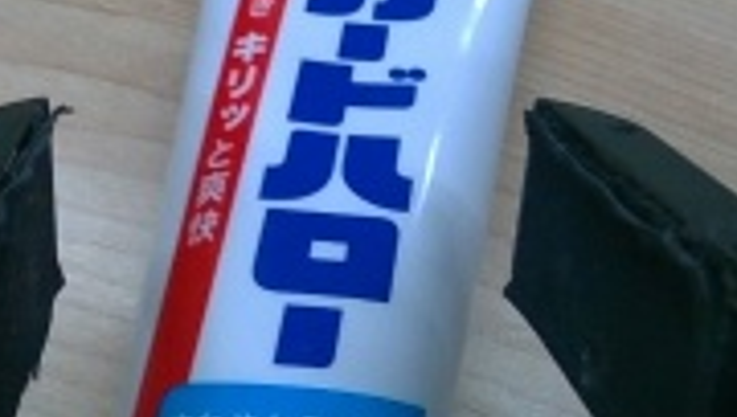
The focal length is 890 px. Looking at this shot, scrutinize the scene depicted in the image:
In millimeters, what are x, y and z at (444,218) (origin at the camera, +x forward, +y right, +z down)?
(123, 10, 1)

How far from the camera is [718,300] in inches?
2.95

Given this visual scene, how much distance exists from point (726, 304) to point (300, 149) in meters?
0.06

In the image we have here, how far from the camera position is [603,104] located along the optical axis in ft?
0.54

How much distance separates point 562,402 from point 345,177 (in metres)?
0.05

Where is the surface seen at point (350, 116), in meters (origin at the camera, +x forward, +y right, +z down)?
(0.127, -0.003, -0.013)

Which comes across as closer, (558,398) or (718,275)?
(718,275)

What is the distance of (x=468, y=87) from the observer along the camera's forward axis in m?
0.14

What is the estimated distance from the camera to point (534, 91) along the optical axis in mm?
163

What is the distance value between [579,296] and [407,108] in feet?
0.15

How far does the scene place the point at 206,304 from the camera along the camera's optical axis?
0.363 feet

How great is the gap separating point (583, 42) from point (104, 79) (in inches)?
3.41

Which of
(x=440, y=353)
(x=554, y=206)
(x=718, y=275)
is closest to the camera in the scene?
(x=718, y=275)

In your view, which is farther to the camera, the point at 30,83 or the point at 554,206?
the point at 30,83

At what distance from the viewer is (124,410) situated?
111 millimetres

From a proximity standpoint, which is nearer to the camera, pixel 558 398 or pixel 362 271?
pixel 362 271

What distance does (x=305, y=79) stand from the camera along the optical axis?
0.13 metres

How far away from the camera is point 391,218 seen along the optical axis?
0.12m

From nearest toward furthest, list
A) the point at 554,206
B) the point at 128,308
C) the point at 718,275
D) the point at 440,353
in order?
the point at 718,275 < the point at 554,206 < the point at 440,353 < the point at 128,308

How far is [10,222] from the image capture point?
0.253ft

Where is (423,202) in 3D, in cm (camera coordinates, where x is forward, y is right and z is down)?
(12.2, 0.7, -0.1)

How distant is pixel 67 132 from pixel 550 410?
8.9cm
